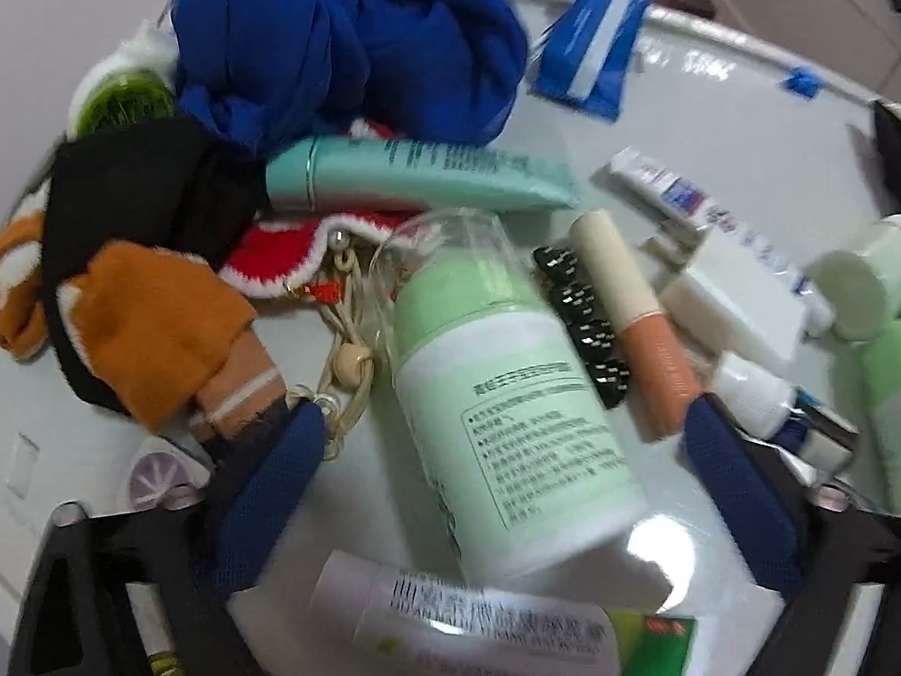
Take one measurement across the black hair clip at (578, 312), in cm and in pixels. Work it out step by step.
Real size ≈ 5.9 cm
Edge pixels: (549, 246), (619, 402)
Apparent size = √((619 − 549)² + (402 − 246)²) = 171 px
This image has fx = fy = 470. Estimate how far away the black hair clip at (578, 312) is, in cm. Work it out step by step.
Depth = focal length × real size / apparent size = 470 × 5.9 / 171 = 16.2 cm
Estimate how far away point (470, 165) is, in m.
0.161
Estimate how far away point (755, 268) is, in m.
0.156
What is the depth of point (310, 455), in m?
0.094
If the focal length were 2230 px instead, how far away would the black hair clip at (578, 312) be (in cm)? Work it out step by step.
Depth = focal length × real size / apparent size = 2230 × 5.9 / 171 = 76.9 cm
